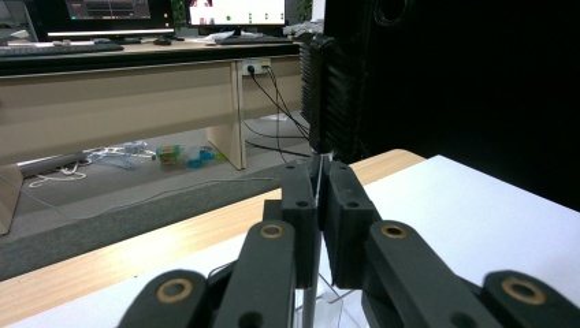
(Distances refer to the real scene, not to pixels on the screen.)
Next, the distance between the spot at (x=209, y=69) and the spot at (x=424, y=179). 1.3 meters.
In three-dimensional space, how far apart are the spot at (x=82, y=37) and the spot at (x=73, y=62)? 0.9 meters.
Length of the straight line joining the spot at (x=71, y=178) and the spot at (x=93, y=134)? 0.6 meters.
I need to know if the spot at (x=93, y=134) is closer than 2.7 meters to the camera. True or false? True.
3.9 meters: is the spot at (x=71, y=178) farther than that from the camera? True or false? False.
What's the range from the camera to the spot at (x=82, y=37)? 1.5 meters.
